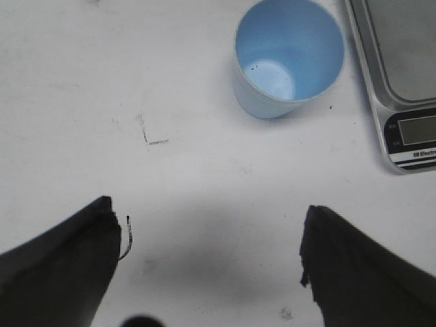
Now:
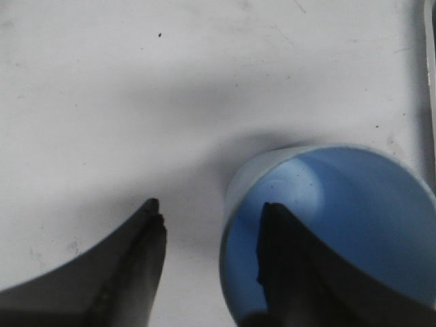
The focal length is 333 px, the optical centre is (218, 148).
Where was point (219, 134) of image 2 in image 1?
[228, 52]
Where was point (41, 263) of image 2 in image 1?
[118, 127]
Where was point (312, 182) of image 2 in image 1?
[286, 77]
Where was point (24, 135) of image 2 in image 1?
[112, 52]
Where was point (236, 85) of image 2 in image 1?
[236, 24]
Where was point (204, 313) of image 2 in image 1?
[222, 162]
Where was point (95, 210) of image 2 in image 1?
[152, 96]
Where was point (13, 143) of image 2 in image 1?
[106, 56]
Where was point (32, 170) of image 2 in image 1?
[116, 72]
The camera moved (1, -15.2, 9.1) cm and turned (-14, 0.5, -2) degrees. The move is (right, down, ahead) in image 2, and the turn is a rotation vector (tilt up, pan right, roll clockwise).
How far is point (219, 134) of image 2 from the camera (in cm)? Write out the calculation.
In image 1: (228, 52)
Lens distortion: small
Corrected for the turn = (228, 52) rotated by (14, -0.5, 2) degrees = (231, -44)
Shift in y = -44 - 134 = -178 px
Pixels from centre = -44 - 148 = -192 px
Depth = (focal length × move down - pixels from centre × move ahead) / shift = (333 × (-15.2) - (-192) × 9.1) / (-178) = (-5061.6 - (-1747.2)) / (-178) = -3314.4 / (-178) = 18.6 cm
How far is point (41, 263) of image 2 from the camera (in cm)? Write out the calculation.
In image 1: (118, 127)
Lens distortion: small
Corrected for the turn = (118, 127) rotated by (14, -0.5, 2) degrees = (112, 38)
Shift in y = 38 - 263 = -225 px
Pixels from centre = 38 - 148 = -110 px
Depth = (focal length × move down - pixels from centre × move ahead) / shift = (333 × (-15.2) - (-110) × 9.1) / (-225) = (-5061.6 - (-1001)) / (-225) = -4060.6 / (-225) = 18.0 cm
